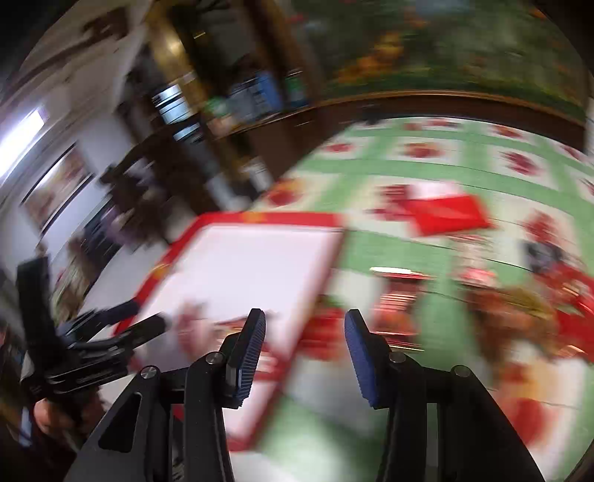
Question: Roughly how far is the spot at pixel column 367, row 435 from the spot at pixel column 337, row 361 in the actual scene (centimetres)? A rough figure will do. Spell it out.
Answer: seven centimetres

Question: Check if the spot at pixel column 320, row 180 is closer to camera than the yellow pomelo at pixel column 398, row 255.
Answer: not found

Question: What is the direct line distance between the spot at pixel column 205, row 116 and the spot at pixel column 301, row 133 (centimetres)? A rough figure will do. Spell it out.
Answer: one hundred five centimetres

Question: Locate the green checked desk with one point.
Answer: column 438, row 163

